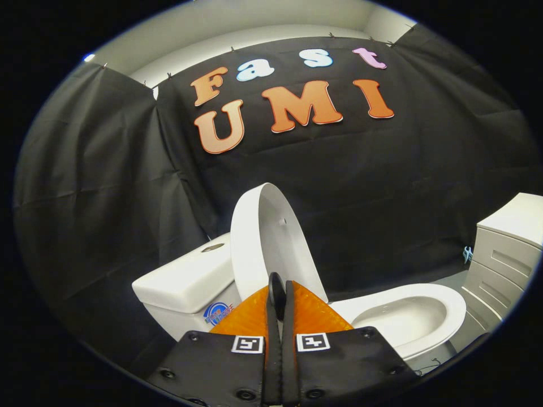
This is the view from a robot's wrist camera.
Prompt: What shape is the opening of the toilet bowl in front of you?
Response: The opening of the toilet bowl is oval.

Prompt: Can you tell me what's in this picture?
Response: A wide-angle view shows your gripper in front of a white toilet with its lid raised, a white drawer unit to the right, and letters spelling "Fast UMI" on a black cloth backdrop.

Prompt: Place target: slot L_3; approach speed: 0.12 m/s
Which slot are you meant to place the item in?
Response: Slot L_3

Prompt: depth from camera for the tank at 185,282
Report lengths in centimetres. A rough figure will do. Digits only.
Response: 24

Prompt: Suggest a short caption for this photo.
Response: A gripper faces a white toilet in front of a black curtain with colorful letters.

